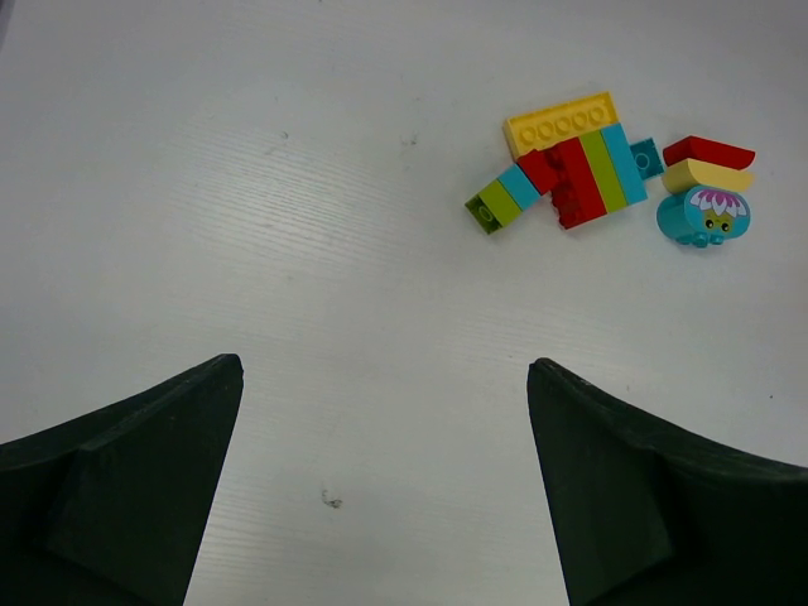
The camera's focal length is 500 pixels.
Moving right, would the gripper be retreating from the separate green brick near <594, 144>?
no
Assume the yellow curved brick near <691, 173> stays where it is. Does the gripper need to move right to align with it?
yes
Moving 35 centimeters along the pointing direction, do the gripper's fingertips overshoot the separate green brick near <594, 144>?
yes
